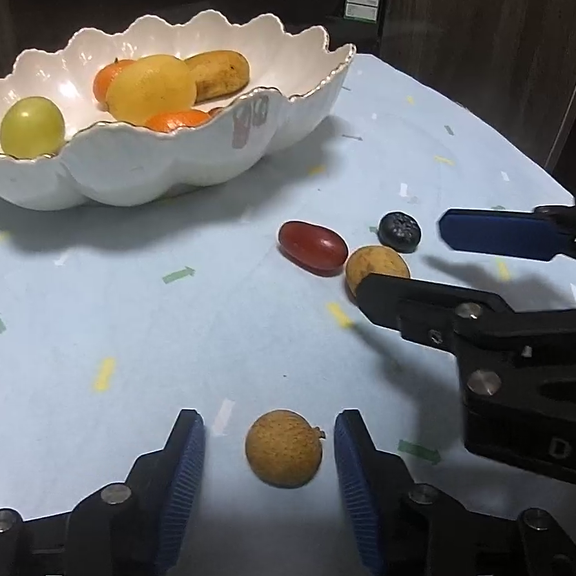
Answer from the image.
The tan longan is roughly 2.3 cm across.
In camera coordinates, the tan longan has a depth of 10.7 cm.
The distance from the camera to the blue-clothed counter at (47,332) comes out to 15.1 cm.
